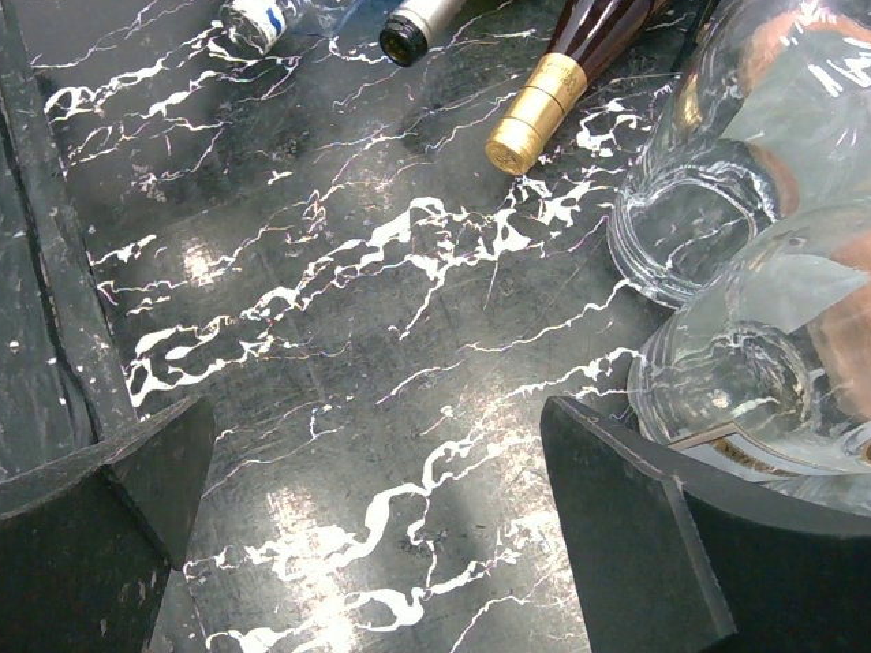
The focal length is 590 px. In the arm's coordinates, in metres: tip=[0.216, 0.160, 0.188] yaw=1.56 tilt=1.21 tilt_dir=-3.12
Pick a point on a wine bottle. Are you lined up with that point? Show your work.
Wine bottle: at (550, 96)
Spot straight below the gripper: (407, 476)
Offset right in the image ≈ 0.084 m
Offset up in the image ≈ 0.189 m
Image right, in the arm's axes = (cos(yaw), sin(yaw)) = (cos(1.56), sin(1.56)) = (0.011, 1.000)
Image up, in the arm's axes = (-sin(yaw), cos(yaw)) = (-1.000, 0.011)
Move = offset right × image right + offset up × image up = 0.084 × (0.011, 1.000) + 0.189 × (-1.000, 0.011) = (-0.188, 0.086) m
Target = tip + move = (0.216, 0.160) + (-0.188, 0.086) = (0.028, 0.246) m
Length of the move = √((-0.188)² + 0.086²) = 0.207 m
Lined up (within 0.02 m)? 0.207 ≥ 0.02, so no
